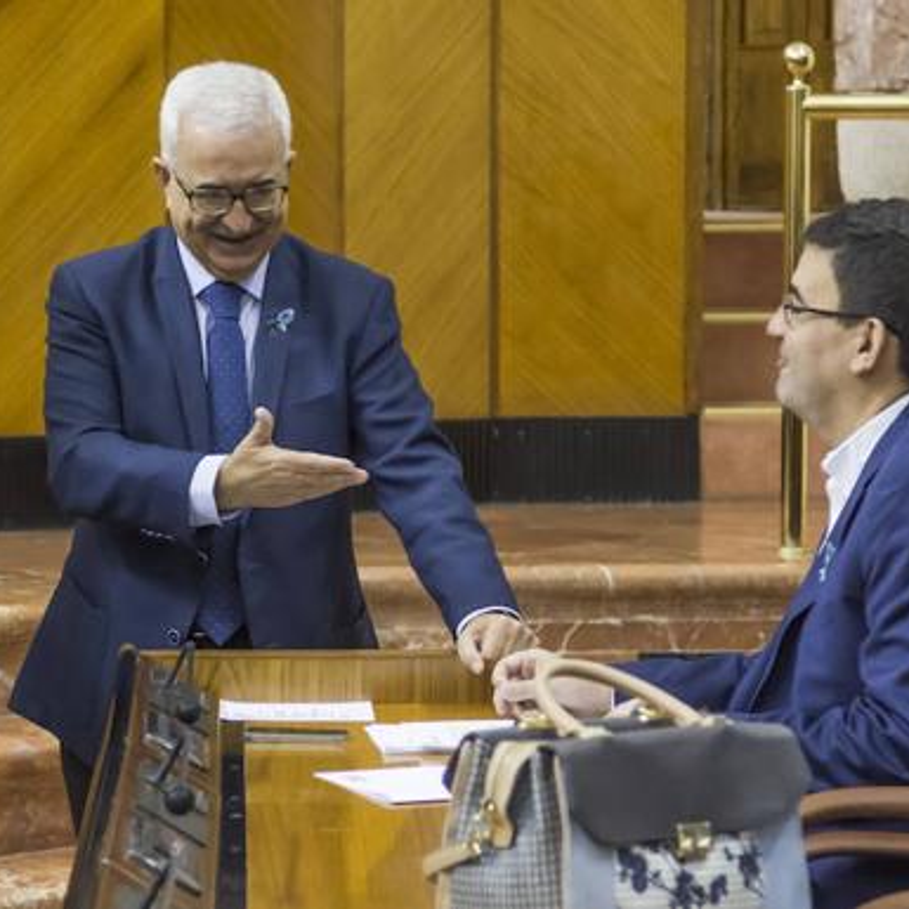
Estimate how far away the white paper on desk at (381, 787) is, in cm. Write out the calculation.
Edge pixels: (314, 777), (444, 768)
Actual span across the line of sight ≈ 13.7 cm
Span in pixels = √((444 − 314)² + (777 − 768)²) = 130 px
Focal length ≈ 4370 px
Distance from the camera = focal length × actual span / span in pixels = 4370 × 13.7 / 130 = 460.5 cm
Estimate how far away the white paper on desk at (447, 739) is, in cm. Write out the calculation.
Edge pixels: (365, 732), (512, 726)
Actual span across the line of sight ≈ 16.7 cm
Span in pixels = √((512 − 365)² + (732 − 726)²) = 147 px
Distance from the camera = focal length × actual span / span in pixels = 4370 × 16.7 / 147 = 496.5 cm
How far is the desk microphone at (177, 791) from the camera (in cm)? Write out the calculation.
Edge pixels: (173, 742), (186, 814)
Actual span across the line of sight ≈ 7.3 cm
Span in pixels = √((186 − 173)² + (814 − 742)²) = 73 px
Distance from the camera = focal length × actual span / span in pixels = 4370 × 7.3 / 73 = 437.0 cm
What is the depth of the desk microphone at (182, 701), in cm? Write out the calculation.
Edge pixels: (186, 642), (191, 724)
Actual span across the line of sight ≈ 9.4 cm
Span in pixels = √((191 − 186)² + (724 − 642)²) = 82 px
Distance from the camera = focal length × actual span / span in pixels = 4370 × 9.4 / 82 = 501.0 cm
